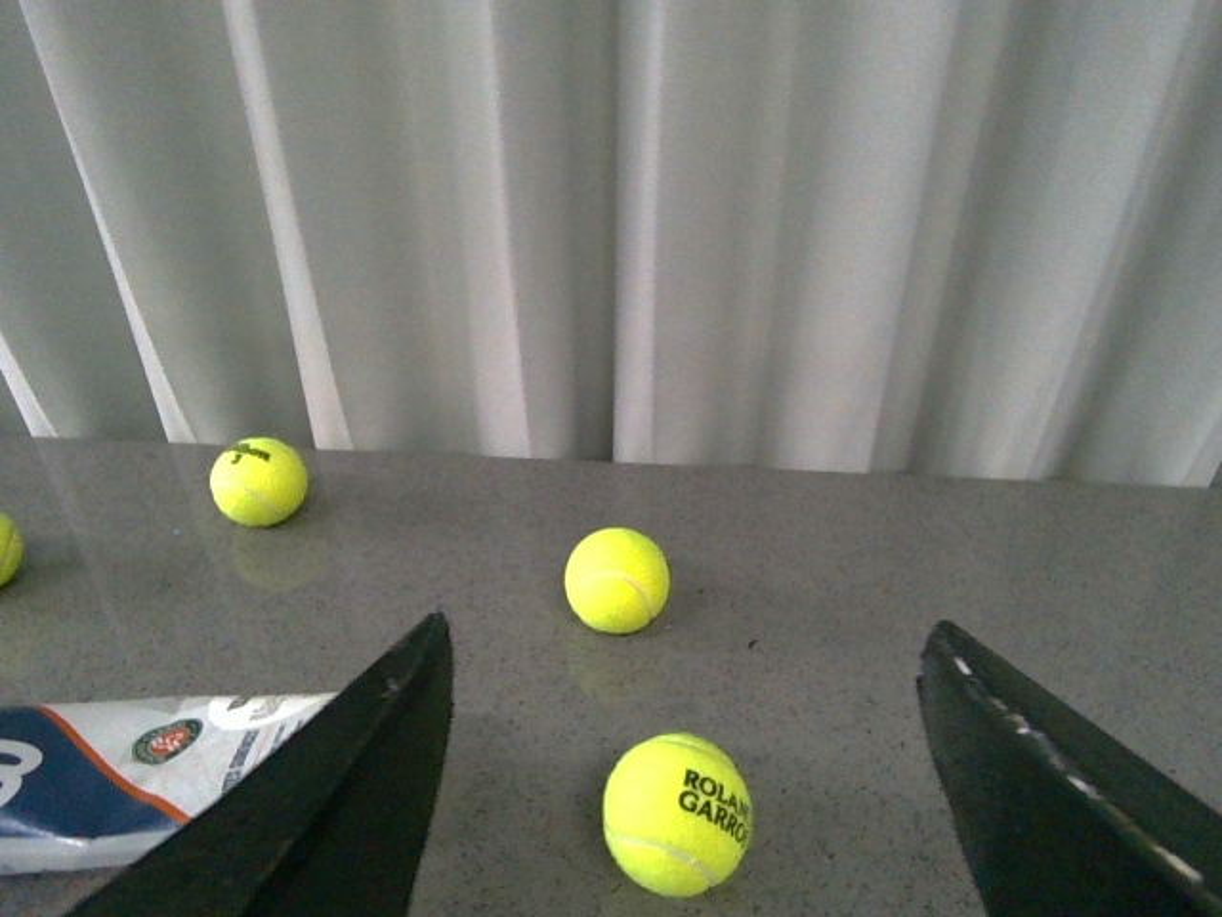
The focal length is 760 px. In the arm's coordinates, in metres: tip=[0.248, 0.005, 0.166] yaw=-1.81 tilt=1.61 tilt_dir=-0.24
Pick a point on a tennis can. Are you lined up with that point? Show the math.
Tennis can: pixel (134, 774)
Where the gripper would land if lowered vertically: below the picture
Error right in the picture ≈ -0.233 m
Error up in the picture ≈ 0.162 m
Picture right, in the arm's axes = (cos(yaw), sin(yaw)) = (cos(-1.81), sin(-1.81)) = (-0.237, -0.972)
Picture up, in the arm's axes = (-sin(yaw), cos(yaw)) = (0.972, -0.237)
Move = error right × picture right + error up × picture up = -0.233 × (-0.237, -0.972) + 0.162 × (0.972, -0.237) = (0.213, 0.188) m
New position = tip + move = (0.248, 0.005) + (0.213, 0.188) = (0.461, 0.193) m
Length of the move = √(0.213² + 0.188²) = 0.284 m
Lined up (within 0.02 m)? 0.284 ≥ 0.02, so no
